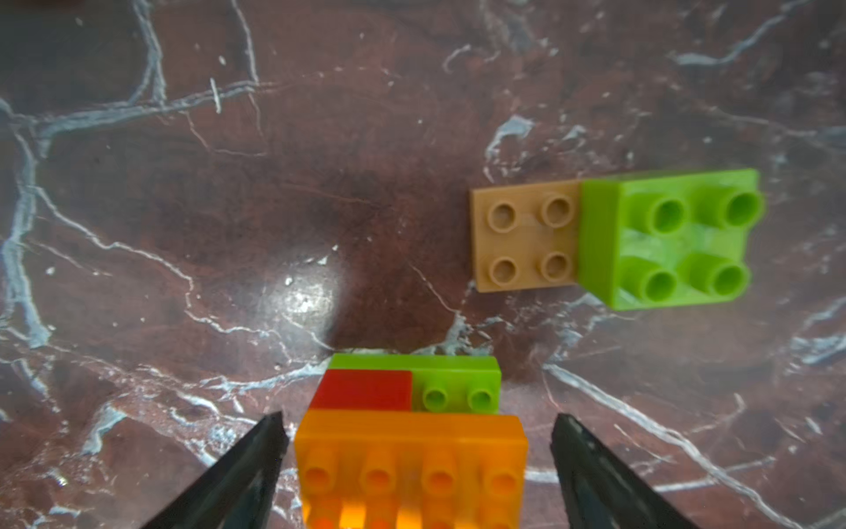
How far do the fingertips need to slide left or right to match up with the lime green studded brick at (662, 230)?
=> For the fingers to line up with the lime green studded brick at (662, 230), the hand should shift 5.8 cm to the right.
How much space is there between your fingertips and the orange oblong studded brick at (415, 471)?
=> From the end effector fingertips to the orange oblong studded brick at (415, 471) it is 1.5 cm.
